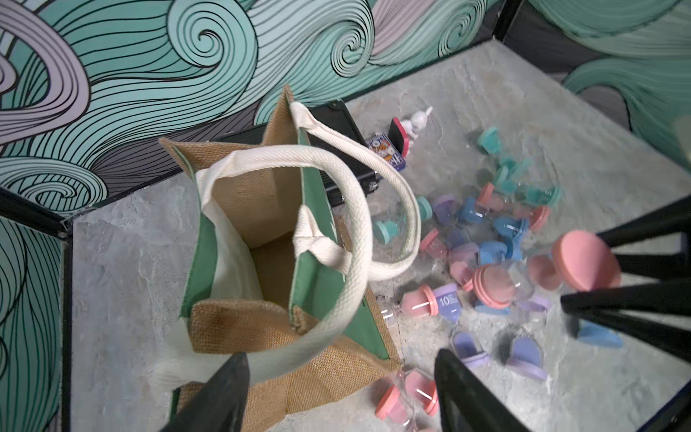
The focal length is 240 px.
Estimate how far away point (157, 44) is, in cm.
39.3
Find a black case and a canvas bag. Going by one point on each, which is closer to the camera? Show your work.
Black case: at (332, 113), depth: about 50.1 cm
Canvas bag: at (267, 224), depth: about 35.4 cm
Comparison: 35.4 < 50.1
Closer to the camera: canvas bag
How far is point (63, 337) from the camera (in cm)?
43.7
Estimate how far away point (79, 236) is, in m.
0.471
